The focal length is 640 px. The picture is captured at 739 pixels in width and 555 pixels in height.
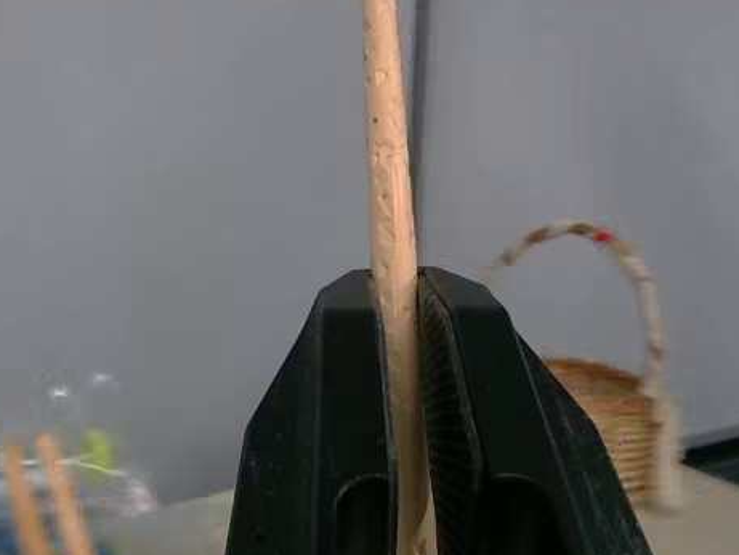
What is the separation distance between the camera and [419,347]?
0.293ft

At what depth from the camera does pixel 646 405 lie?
0.56 metres

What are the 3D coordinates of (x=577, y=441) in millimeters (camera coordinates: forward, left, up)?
(68, -22, -17)

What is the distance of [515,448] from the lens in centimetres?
6.3

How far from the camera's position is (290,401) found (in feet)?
0.22

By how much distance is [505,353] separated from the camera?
7.2 cm

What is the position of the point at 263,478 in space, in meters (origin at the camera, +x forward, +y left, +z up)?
(0.062, 0.010, -0.020)

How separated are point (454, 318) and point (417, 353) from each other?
0.047ft

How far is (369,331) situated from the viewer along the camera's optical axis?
2.93 inches

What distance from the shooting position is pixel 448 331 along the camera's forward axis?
75mm

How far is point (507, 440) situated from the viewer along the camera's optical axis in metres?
0.06

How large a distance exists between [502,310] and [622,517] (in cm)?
2.5

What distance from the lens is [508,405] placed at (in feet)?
0.22

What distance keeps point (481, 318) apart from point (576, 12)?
826mm

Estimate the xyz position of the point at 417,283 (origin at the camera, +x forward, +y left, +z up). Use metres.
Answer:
(0.092, -0.007, -0.001)
